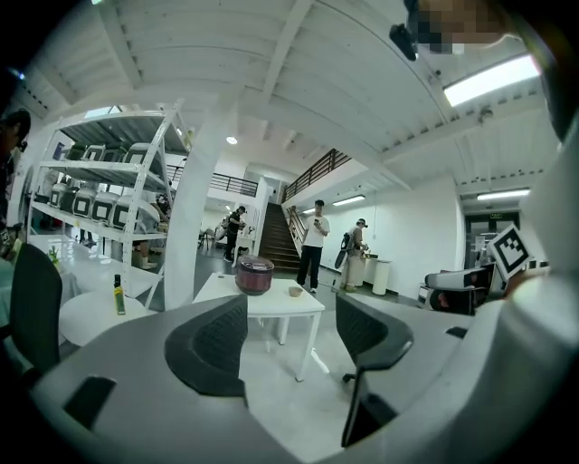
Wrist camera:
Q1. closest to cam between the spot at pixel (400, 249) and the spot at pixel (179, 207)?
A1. the spot at pixel (179, 207)

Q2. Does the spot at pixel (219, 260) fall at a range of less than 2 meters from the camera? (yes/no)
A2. no

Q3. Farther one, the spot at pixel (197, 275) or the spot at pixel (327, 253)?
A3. the spot at pixel (327, 253)

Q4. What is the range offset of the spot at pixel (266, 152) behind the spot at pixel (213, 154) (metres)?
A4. 6.05 meters

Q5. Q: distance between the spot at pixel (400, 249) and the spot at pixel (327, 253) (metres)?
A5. 2.69 meters

